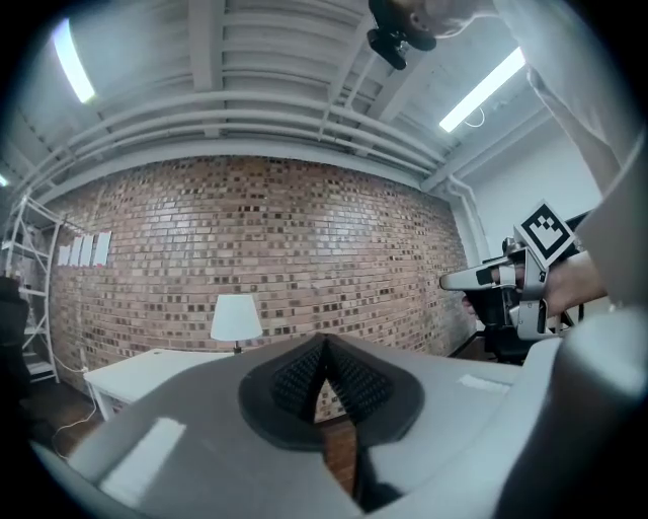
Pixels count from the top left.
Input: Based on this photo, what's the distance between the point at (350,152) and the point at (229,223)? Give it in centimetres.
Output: 160.9 cm
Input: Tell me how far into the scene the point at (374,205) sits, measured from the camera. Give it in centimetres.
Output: 150.9 cm
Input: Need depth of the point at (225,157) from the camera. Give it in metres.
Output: 1.115 m
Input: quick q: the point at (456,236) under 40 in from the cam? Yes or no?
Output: No
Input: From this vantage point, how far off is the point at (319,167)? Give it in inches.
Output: 55.4 in
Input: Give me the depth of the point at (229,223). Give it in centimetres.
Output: 100.6 cm
